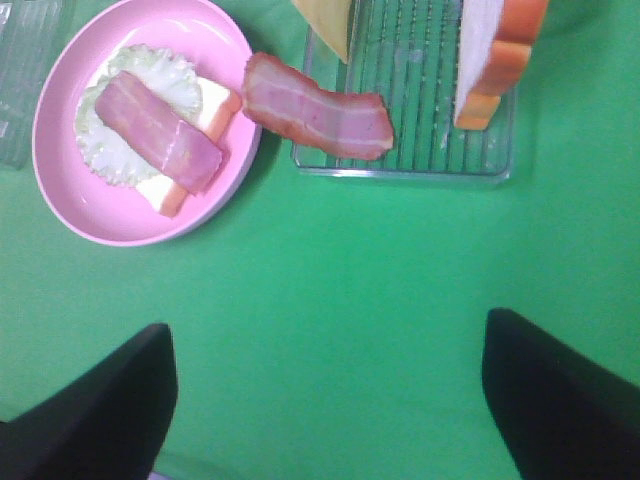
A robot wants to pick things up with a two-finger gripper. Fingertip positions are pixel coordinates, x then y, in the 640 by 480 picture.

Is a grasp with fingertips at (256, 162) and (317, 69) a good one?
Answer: No

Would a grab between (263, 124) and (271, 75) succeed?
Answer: No

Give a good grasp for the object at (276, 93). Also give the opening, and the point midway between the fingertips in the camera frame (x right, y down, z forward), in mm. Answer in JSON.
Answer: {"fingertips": [[253, 155], [280, 45]], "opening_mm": 75, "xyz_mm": [-34, -79, 323]}

